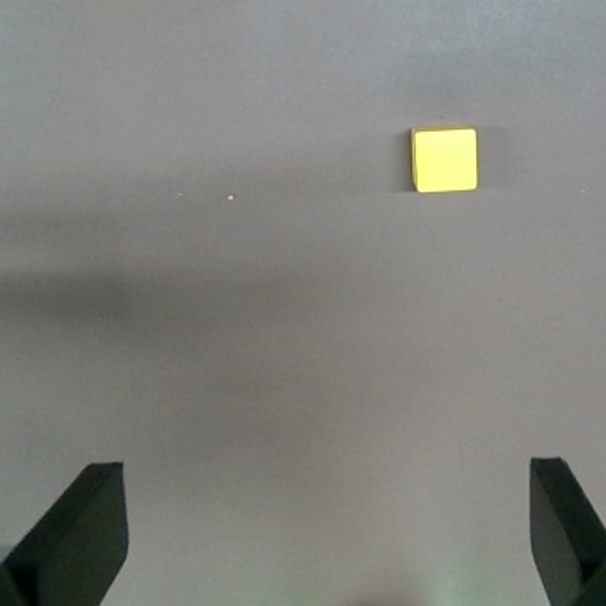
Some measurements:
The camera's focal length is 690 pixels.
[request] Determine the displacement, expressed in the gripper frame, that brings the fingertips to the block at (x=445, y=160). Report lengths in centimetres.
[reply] Move 7.2 centimetres right, 6.4 centimetres up and 40.4 centimetres forward.
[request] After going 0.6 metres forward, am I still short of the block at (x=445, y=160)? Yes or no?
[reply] No
